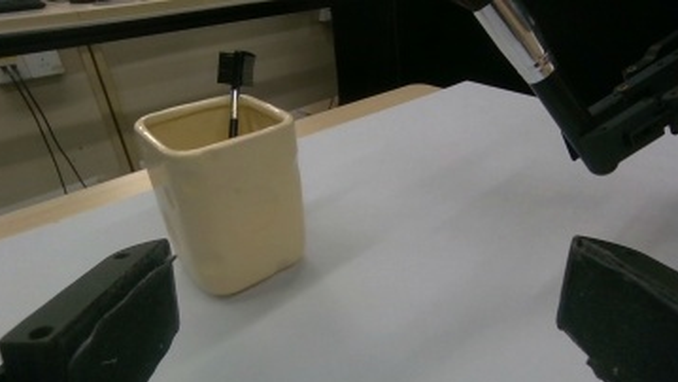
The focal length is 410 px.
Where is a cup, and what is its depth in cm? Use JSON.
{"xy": [225, 180], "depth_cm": 22.9}
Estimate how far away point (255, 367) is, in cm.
23.2
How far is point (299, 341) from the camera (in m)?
0.25
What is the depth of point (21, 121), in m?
1.19
